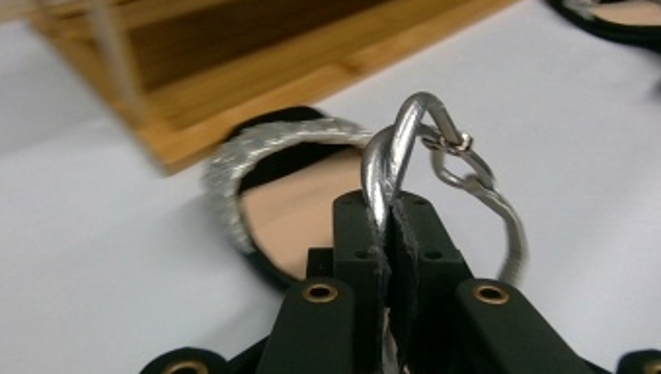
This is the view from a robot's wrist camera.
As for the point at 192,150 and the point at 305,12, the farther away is the point at 305,12.
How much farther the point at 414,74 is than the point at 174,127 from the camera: 0.070 m.
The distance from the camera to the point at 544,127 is 0.297 m.
